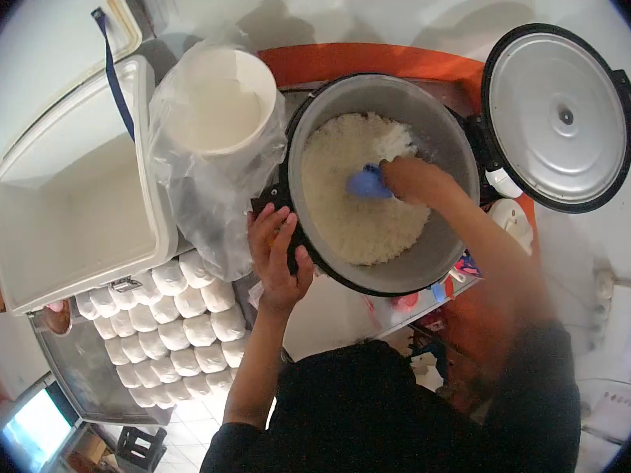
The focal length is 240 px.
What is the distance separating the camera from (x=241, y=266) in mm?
310

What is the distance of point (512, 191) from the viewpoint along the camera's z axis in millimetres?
579

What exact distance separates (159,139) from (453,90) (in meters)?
1.076

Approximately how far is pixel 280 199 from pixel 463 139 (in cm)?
35.3

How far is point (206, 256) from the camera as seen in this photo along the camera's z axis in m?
0.309

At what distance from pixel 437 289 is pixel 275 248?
54.1 centimetres

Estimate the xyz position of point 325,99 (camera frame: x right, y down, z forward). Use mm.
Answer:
(15, -202, 319)

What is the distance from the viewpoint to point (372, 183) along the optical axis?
17.55 inches

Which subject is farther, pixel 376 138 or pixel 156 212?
pixel 376 138

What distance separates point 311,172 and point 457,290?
681mm

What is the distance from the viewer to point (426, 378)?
1.002 meters

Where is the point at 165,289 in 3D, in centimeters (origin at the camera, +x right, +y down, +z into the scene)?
(-32.8, 11.9, 45.1)

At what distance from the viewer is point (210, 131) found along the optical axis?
21.9 centimetres

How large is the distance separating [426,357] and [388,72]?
4.339 feet

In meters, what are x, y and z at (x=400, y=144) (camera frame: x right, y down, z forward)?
(0.192, -0.206, 0.497)

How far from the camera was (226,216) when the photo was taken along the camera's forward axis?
12.08 inches

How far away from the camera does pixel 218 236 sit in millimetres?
322

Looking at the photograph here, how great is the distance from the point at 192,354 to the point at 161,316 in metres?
0.128

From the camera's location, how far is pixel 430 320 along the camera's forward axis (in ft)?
4.759

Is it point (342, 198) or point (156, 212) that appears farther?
point (342, 198)
